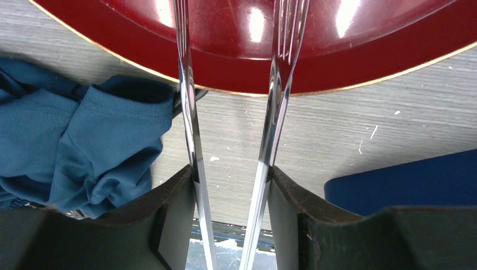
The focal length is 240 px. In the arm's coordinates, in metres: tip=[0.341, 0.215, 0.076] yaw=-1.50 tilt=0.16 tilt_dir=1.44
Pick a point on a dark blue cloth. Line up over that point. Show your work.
Dark blue cloth: pixel (81, 132)
Where the gripper would land: (244, 100)
Gap right in the image ≈ -0.134 m
Gap up in the image ≈ -0.026 m
Image right, in the arm's axes = (cos(yaw), sin(yaw)) = (cos(-1.50), sin(-1.50)) = (0.071, -0.997)
Image up, in the arm's axes = (-sin(yaw), cos(yaw)) = (0.997, 0.071)
Move = gap right · image right + gap up · image up = -0.134 · (0.071, -0.997) + (-0.026) · (0.997, 0.071) = (-0.035, 0.132) m
Target = tip + move = (0.341, 0.215) + (-0.035, 0.132) = (0.306, 0.347) m
Length of the move = √((-0.035)² + 0.132²) = 0.137 m
Lined up before moving (within 0.02 m)? 0.137 ≥ 0.02, so no
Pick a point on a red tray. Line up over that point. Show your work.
Red tray: pixel (373, 39)
Where the gripper would land: (244, 100)
Gap right in the image ≈ 0.072 m
Gap up in the image ≈ 0.059 m
Image right, in the arm's axes = (cos(yaw), sin(yaw)) = (cos(-1.50), sin(-1.50)) = (0.071, -0.997)
Image up, in the arm's axes = (-sin(yaw), cos(yaw)) = (0.997, 0.071)
Move = gap right · image right + gap up · image up = 0.072 · (0.071, -0.997) + 0.059 · (0.997, 0.071) = (0.064, -0.068) m
Target = tip + move = (0.341, 0.215) + (0.064, -0.068) = (0.405, 0.147) m
Length of the move = √(0.064² + (-0.068)²) = 0.093 m
Lined up before moving (within 0.02 m)? 0.093 ≥ 0.02, so no
